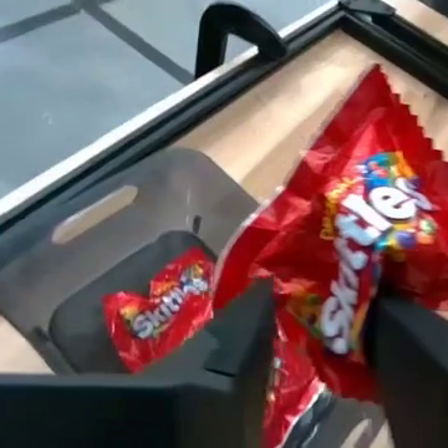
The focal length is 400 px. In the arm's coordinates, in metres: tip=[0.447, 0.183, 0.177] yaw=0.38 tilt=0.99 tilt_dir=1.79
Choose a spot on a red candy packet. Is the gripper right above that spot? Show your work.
Red candy packet: pixel (383, 224)
Spot straight below the gripper: (323, 297)
Error right in the image ≈ 0.005 m
Error up in the image ≈ 0.004 m
Image right, in the arm's axes = (cos(yaw), sin(yaw)) = (cos(0.38), sin(0.38)) = (0.929, 0.371)
Image up, in the arm's axes = (-sin(yaw), cos(yaw)) = (-0.371, 0.929)
Move = error right × image right + error up × image up = 0.005 × (0.929, 0.371) + 0.004 × (-0.371, 0.929) = (0.003, 0.006) m
New position = tip + move = (0.447, 0.183) + (0.003, 0.006) = (0.450, 0.189) m
Length of the move = √(0.003² + 0.006²) = 0.007 m
Lined up (within 0.02 m)? 0.007 < 0.02, so yes
